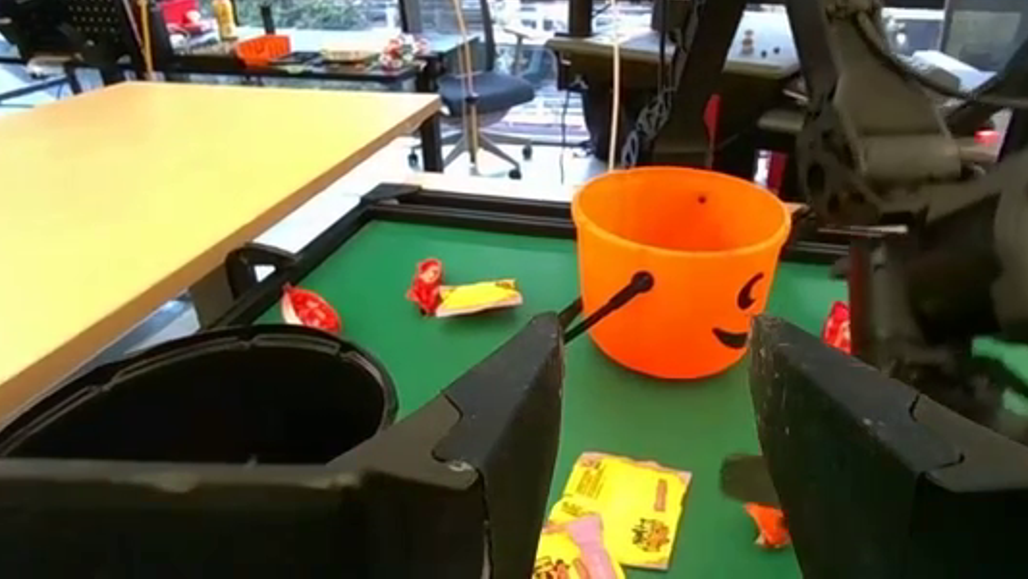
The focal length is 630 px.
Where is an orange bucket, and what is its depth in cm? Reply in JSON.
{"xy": [685, 224], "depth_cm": 60.2}
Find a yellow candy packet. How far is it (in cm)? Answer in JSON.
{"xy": [631, 491], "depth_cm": 41.1}
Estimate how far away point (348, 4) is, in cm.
344.2
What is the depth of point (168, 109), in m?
1.17
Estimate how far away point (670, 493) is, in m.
0.41
